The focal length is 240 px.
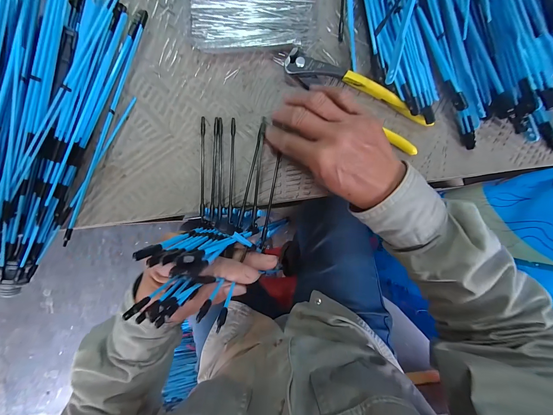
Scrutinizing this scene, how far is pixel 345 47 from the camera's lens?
271 millimetres

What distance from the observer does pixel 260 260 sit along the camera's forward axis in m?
0.20

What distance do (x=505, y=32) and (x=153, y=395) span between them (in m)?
0.51

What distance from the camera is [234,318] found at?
0.45 metres

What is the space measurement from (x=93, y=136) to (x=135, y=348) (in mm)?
219

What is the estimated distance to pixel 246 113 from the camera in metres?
0.27

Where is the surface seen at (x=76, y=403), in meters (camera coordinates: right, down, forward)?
(-0.186, 0.181, 0.224)

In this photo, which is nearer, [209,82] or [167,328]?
[167,328]

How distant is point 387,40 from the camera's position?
25.4cm

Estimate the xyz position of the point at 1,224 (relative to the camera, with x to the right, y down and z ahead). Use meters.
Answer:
(-0.240, 0.015, 0.211)

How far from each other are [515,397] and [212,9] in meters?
0.43

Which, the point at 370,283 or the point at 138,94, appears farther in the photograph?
the point at 370,283

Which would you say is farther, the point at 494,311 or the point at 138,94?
the point at 138,94

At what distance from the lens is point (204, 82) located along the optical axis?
0.27 meters

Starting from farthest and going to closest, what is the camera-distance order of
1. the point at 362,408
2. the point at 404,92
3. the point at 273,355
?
the point at 273,355, the point at 404,92, the point at 362,408

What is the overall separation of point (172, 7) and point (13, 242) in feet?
0.96

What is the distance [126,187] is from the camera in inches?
10.38

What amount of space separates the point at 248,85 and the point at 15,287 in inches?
12.12

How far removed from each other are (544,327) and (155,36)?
471mm

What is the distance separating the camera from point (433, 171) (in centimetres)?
26.3

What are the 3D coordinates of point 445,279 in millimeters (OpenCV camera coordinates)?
(151, 64, 215)

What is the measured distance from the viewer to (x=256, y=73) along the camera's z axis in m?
0.27

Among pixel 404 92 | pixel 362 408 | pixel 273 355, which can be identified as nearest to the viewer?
pixel 362 408
